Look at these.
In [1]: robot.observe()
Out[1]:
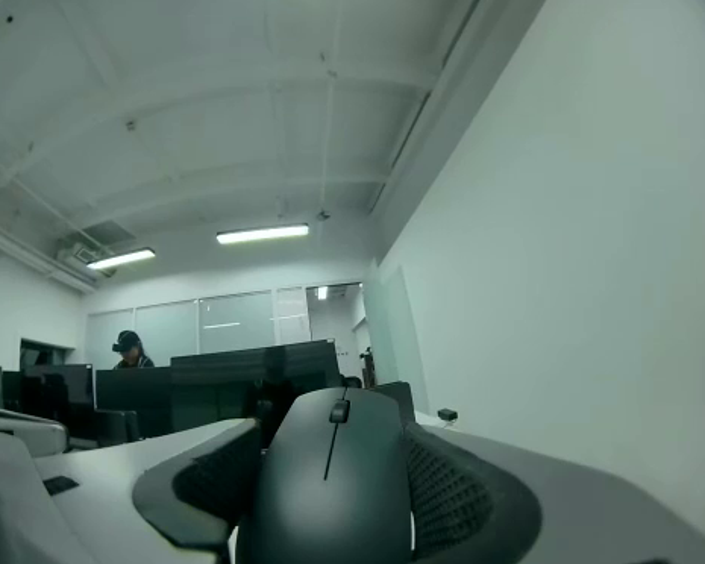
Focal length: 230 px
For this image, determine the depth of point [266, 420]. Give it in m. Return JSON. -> {"answer_m": 0.68}
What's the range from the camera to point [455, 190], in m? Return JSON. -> {"answer_m": 1.98}
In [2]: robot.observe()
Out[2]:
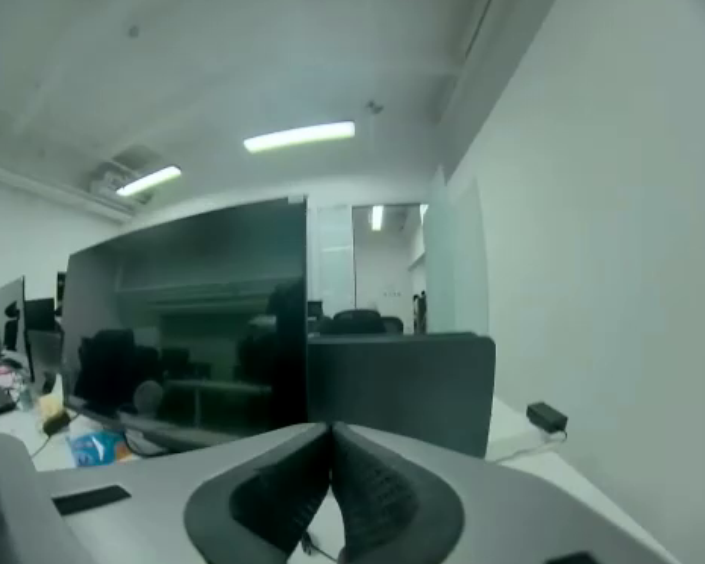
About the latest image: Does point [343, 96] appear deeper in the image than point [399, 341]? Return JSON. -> {"answer": true}
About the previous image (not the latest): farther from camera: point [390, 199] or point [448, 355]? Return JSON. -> {"answer": "point [390, 199]"}
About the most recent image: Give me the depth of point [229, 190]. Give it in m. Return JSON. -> {"answer_m": 3.40}
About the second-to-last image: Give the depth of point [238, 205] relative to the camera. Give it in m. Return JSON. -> {"answer_m": 3.76}
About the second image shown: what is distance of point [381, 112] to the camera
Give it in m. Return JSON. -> {"answer_m": 3.33}
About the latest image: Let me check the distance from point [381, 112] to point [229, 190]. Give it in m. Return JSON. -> {"answer_m": 2.74}
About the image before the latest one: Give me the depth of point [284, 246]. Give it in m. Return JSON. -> {"answer_m": 4.15}
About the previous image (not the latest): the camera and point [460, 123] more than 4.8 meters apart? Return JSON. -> {"answer": false}
